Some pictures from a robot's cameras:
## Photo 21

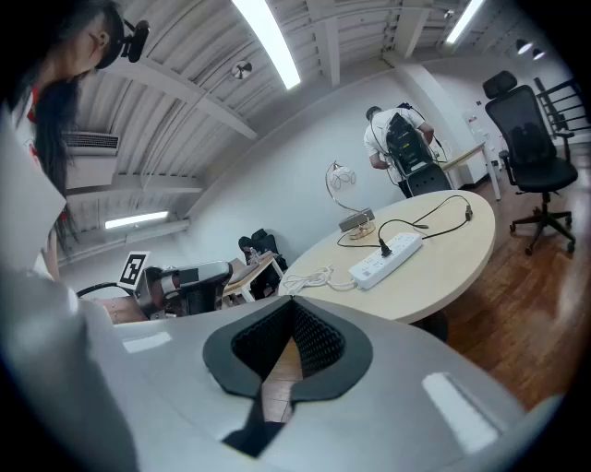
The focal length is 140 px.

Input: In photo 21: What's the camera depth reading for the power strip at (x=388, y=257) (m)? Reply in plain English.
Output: 0.30 metres, roughly.
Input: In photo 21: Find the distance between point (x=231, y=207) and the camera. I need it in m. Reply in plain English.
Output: 2.43 metres, roughly.
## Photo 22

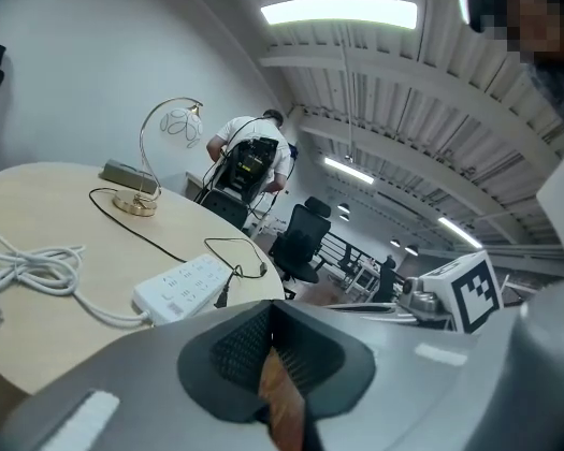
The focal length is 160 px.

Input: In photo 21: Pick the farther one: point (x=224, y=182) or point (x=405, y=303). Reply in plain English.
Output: Probably point (x=224, y=182).
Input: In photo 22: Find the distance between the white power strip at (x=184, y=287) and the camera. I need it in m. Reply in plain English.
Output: 0.23 metres.
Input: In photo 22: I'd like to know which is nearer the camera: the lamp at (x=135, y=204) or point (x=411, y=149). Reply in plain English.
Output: The lamp at (x=135, y=204) is closest.
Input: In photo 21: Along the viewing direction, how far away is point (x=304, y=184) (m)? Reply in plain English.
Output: It's roughly 2.05 metres from the lens.
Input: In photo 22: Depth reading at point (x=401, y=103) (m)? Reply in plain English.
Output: Estimated at 1.54 metres.
